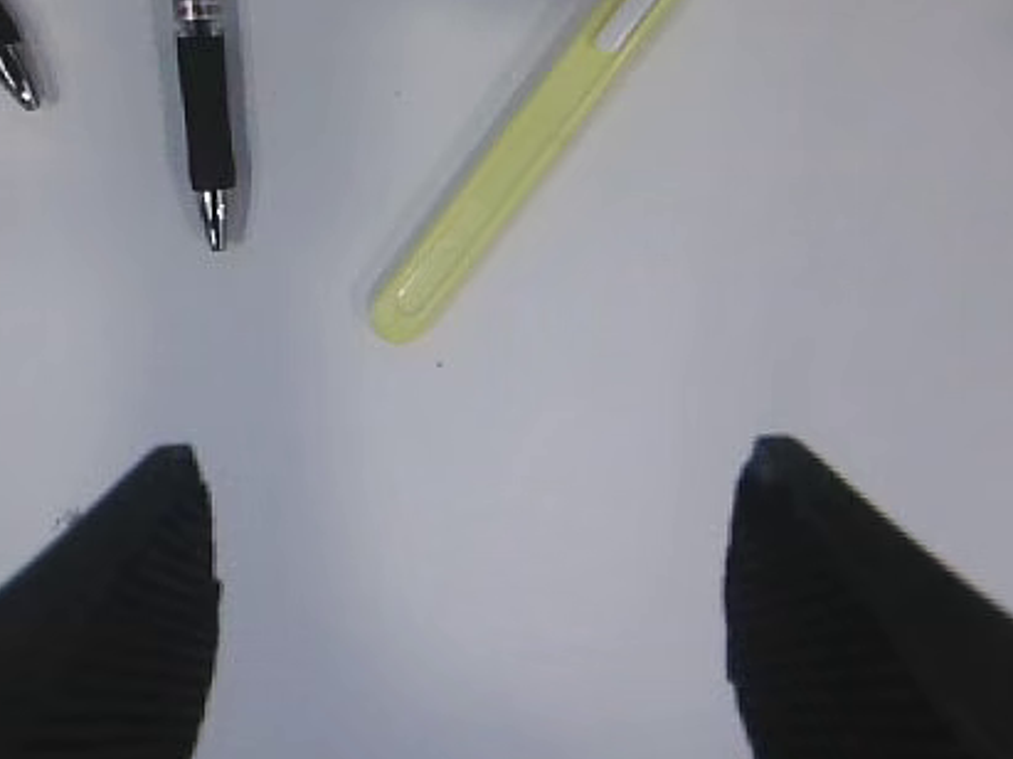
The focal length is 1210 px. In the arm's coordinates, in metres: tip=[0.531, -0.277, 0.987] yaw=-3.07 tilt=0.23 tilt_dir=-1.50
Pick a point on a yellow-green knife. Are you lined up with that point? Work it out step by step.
Yellow-green knife: at (538, 134)
Where the gripper would land: (451, 170)
Error right in the image: about 0.022 m
Error up in the image: about 0.010 m
Image right, in the arm's axes = (cos(yaw), sin(yaw)) = (cos(-3.07), sin(-3.07)) = (-0.997, -0.072)
Image up, in the arm's axes = (-sin(yaw), cos(yaw)) = (0.072, -0.997)
Move = error right * image right + error up * image up = 0.022 * (-0.997, -0.072) + 0.010 * (0.072, -0.997) = (-0.021, -0.012) m
New position = tip + move = (0.531, -0.277) + (-0.021, -0.012) = (0.510, -0.289) m
Distance to move = sqrt((-0.021)^2 + (-0.012)^2) = 0.024 m
Lined up (within 0.02 m)? 0.024 >= 0.02, so no
